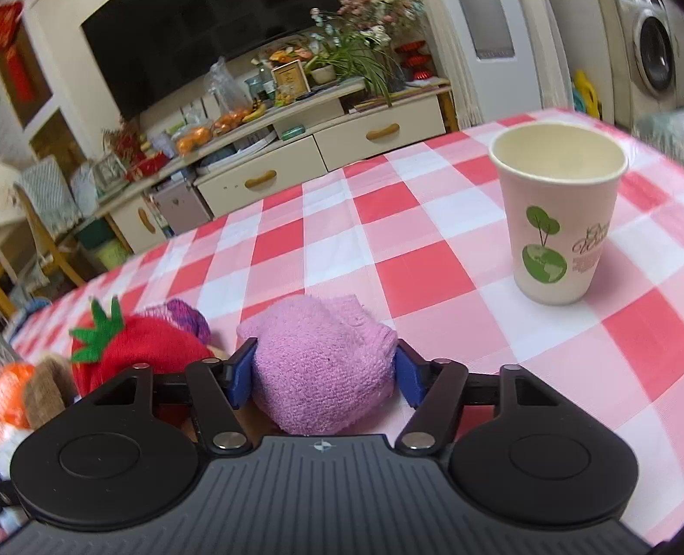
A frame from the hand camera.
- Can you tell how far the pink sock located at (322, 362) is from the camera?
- 11cm.
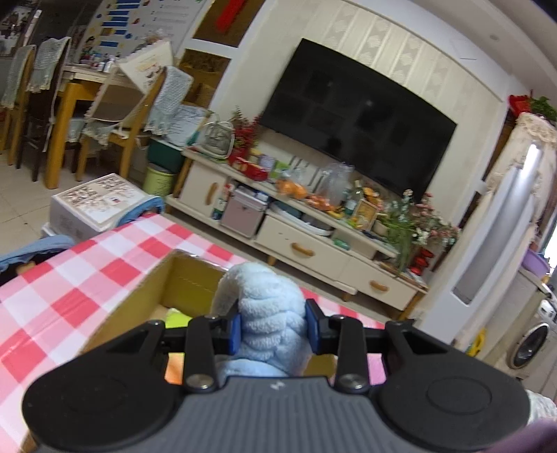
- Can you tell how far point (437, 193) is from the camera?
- 145cm.
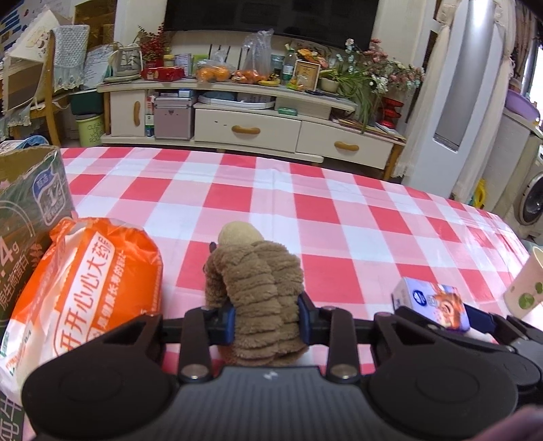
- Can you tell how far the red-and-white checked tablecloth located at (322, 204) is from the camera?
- 30cm.
